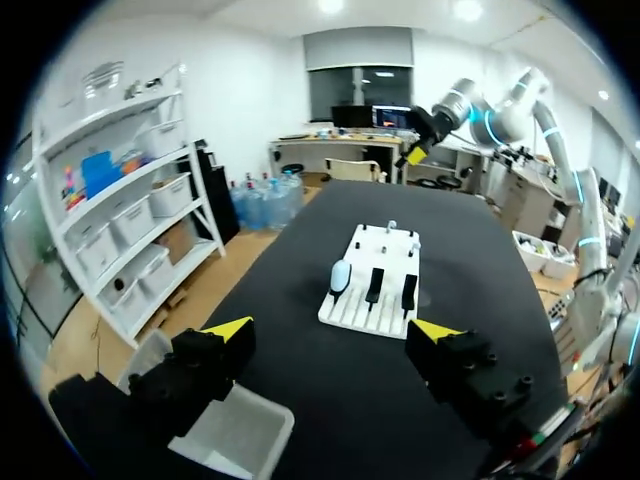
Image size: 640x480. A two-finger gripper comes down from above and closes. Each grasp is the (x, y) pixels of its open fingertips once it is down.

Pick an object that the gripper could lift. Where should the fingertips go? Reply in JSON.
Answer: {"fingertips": [[395, 298], [419, 302]]}

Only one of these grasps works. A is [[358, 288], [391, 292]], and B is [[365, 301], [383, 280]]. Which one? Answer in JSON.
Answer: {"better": "A", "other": "slips"}

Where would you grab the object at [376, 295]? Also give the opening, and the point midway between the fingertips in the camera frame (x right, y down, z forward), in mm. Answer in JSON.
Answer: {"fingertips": [[362, 293], [385, 297]], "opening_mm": 41, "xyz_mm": [76, 87, 348]}

